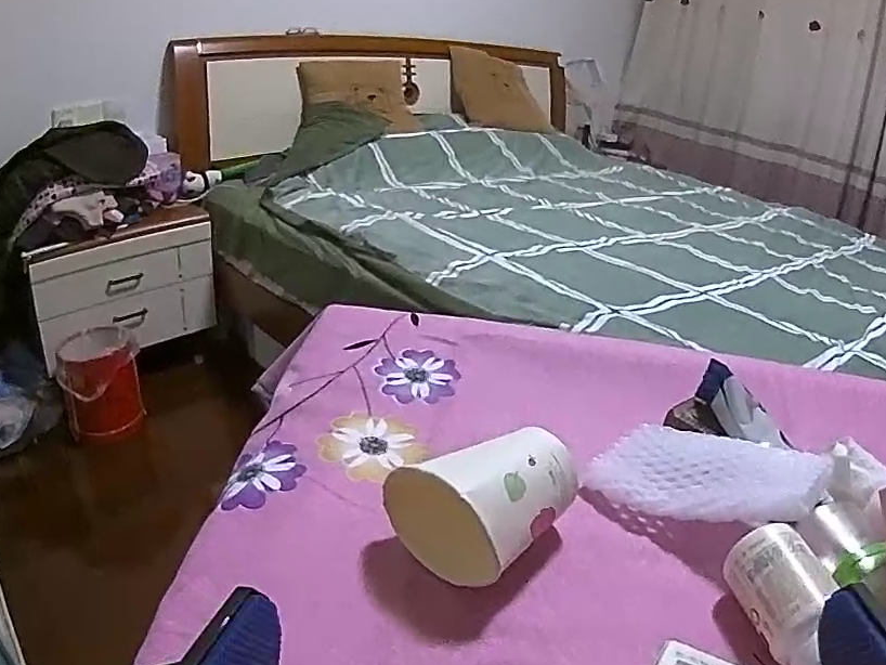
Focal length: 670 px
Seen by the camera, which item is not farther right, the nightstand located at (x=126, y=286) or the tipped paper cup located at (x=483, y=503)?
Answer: the nightstand
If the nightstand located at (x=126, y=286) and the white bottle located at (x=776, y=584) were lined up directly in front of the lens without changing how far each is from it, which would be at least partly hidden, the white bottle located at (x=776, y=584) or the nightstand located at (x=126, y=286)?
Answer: the nightstand
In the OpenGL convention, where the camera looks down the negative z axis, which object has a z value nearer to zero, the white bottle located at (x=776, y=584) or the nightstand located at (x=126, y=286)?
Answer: the white bottle
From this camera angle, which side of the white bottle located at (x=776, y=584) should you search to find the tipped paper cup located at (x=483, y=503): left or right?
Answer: left
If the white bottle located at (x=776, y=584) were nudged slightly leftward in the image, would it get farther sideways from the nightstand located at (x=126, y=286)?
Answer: no
